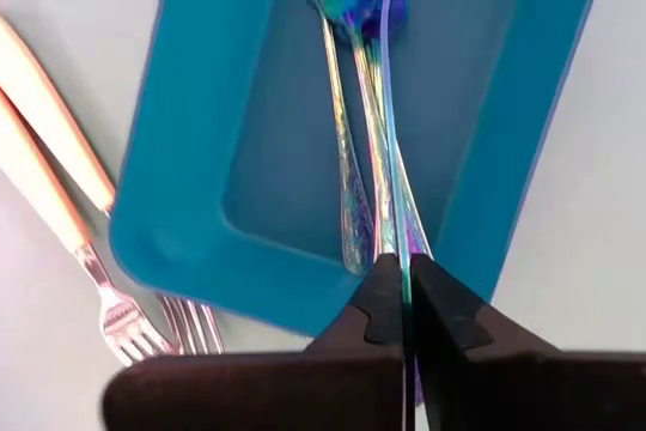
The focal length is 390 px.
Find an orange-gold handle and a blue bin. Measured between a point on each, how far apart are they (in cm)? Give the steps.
Orange-gold handle: pixel (8, 144), depth ≈ 18.0 cm
Blue bin: pixel (226, 219), depth ≈ 19.3 cm
Gap across the image ≈ 10.5 cm
Depth gap = 19.3 − 18.0 = 1.3 cm
Distance = √(gap across the image² + depth gap²) = √(10.5² + 1.3²) = 10.6 cm
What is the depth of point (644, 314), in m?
0.19
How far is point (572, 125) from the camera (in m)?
0.18
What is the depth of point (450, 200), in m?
0.19
